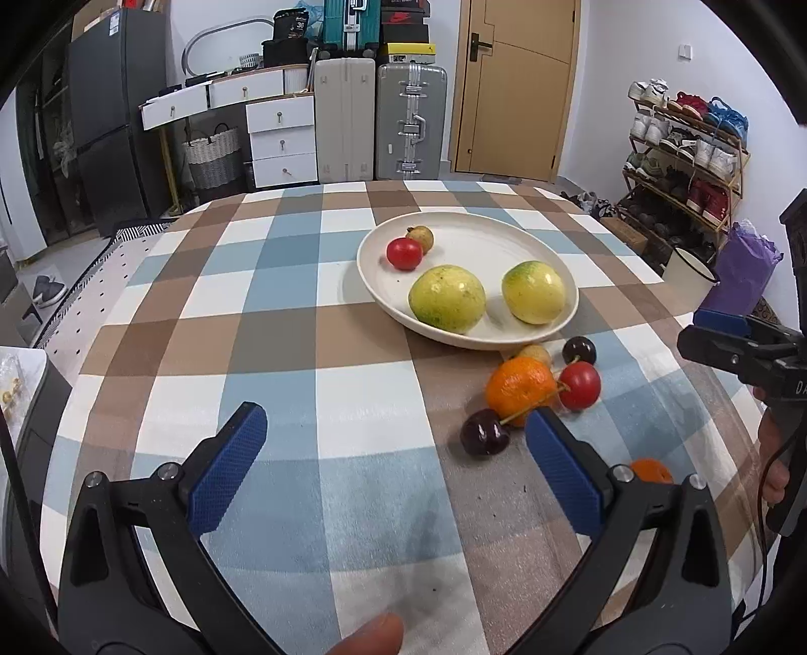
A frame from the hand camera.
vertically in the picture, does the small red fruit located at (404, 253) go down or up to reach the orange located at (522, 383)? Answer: down
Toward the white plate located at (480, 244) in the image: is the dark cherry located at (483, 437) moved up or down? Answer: up
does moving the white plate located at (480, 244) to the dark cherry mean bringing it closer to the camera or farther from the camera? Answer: closer
